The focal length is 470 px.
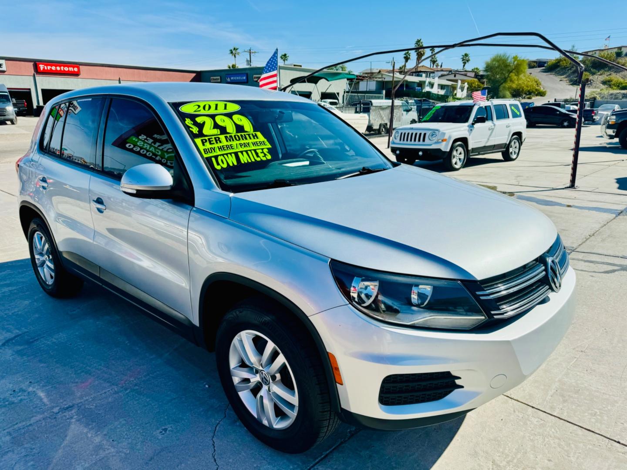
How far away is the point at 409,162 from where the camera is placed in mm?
13656

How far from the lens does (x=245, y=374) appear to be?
2393 millimetres

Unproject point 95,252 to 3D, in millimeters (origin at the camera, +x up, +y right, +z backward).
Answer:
(-125, -1549, -3367)

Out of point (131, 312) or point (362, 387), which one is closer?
point (362, 387)

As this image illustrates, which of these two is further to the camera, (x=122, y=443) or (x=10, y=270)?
(x=10, y=270)

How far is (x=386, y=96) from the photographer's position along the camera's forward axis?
59250 millimetres

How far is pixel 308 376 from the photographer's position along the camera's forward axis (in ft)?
6.61

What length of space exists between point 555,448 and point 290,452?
134 cm

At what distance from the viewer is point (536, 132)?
28469mm

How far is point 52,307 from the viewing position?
4.10 m

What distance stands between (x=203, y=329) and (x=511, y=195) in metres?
7.85

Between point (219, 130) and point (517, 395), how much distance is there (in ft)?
7.81

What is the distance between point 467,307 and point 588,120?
38.7m

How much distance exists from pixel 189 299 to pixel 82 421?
2.96ft

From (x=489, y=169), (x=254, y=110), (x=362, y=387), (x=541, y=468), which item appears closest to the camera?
(x=362, y=387)

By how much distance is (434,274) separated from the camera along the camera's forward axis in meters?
1.92

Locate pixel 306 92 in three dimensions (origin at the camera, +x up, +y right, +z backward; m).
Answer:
(13.34, -0.63, -44.19)

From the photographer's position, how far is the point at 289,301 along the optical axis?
6.64 feet

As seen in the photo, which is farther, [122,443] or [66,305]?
[66,305]

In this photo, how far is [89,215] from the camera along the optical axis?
334 cm

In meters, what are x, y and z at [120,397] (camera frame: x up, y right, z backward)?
(-0.97, -1.16, -2.83)

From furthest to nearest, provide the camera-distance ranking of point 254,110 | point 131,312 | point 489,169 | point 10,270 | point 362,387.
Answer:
point 489,169, point 10,270, point 131,312, point 254,110, point 362,387

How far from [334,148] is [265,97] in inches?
23.9
